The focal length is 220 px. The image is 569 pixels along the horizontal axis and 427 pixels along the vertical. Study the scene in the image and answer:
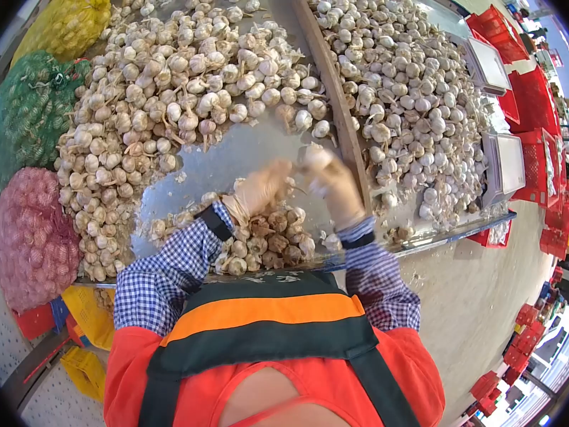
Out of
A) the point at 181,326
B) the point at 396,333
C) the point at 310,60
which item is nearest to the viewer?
the point at 181,326

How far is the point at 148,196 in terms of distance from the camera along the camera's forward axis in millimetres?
531

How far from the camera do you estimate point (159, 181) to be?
0.528 m

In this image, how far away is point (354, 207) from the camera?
15.23 inches

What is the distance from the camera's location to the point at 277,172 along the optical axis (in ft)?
1.240

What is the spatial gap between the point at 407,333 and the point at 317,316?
0.556 ft

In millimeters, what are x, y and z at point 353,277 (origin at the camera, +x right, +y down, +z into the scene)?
(138, 128, 408)

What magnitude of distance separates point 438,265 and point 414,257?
1.243ft

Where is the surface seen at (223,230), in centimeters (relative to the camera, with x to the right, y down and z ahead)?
(-10.6, 3.0, 37.1)

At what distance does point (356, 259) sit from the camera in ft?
1.296

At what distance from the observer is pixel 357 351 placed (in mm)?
191

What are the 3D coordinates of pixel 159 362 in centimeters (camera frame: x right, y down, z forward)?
(-12.8, 15.3, 15.8)

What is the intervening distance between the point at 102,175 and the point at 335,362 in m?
0.631

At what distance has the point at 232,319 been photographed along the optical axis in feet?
0.712

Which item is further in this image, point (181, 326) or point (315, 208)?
point (315, 208)

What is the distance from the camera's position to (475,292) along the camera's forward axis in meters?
1.793

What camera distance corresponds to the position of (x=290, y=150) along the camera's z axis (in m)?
0.549

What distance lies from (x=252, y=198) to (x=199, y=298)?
18.0 centimetres

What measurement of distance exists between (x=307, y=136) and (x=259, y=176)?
0.236 m

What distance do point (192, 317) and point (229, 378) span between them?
3.42 inches

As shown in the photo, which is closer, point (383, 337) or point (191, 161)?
point (383, 337)

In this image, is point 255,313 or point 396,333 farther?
point 396,333

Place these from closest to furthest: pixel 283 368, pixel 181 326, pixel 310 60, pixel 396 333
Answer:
pixel 283 368
pixel 181 326
pixel 396 333
pixel 310 60
